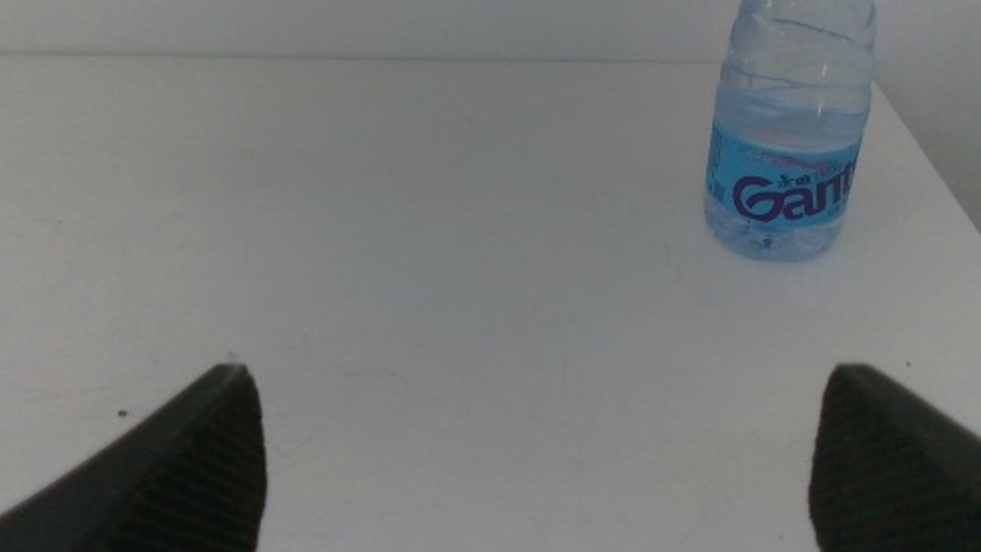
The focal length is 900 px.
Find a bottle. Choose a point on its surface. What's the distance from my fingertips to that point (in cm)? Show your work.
Where the fingertips would meet: at (534, 440), depth: about 11.9 cm
Bottle: at (793, 99), depth: about 38.9 cm
Ahead = object depth - fingertip depth = 38.9 - 11.9 = 27.0 cm
Right of the fingertips: about 12.8 cm
Down from the fingertips: about -7.3 cm
Straight-line distance = sqrt(ahead^2 + right^2 + down^2) = sqrt(27.0^2 + 12.8^2 + (-7.3)^2) = 30.8 cm
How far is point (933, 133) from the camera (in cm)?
64.8
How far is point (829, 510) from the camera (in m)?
0.114
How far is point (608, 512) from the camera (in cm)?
30.7
